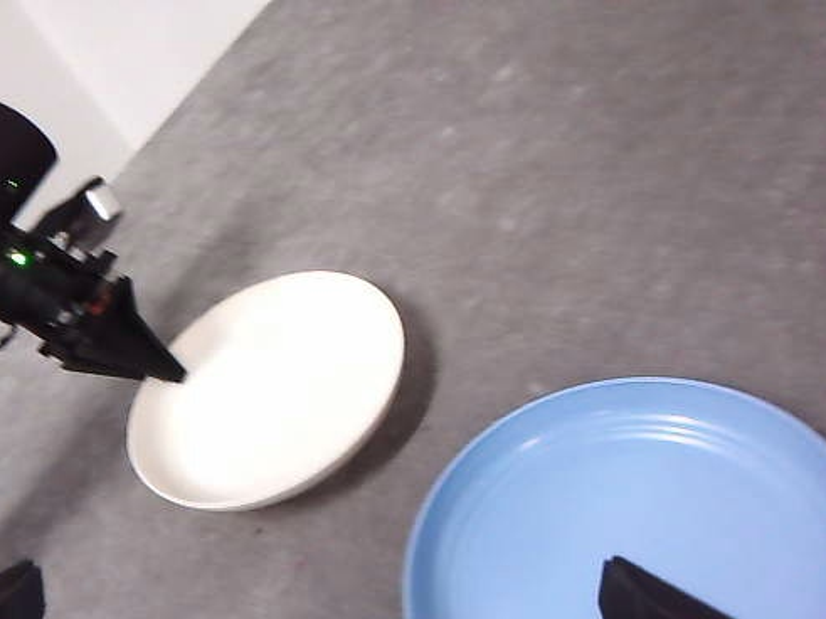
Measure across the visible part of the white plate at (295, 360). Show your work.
True span ≈ 19.3 cm
Edges: (147, 483), (389, 301)
Apparent span = √((389 - 147)² + (483 - 301)²) = 303 px
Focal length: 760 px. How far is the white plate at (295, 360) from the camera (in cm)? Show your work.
Depth = focal length · true span / apparent span = 760 · 19.3 / 303 = 48.4 cm
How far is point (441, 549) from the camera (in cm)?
38.5
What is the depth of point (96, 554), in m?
0.525
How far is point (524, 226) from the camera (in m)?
0.505
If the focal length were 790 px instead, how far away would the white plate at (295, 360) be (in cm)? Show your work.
Depth = focal length · true span / apparent span = 790 · 19.3 / 303 = 50.3 cm
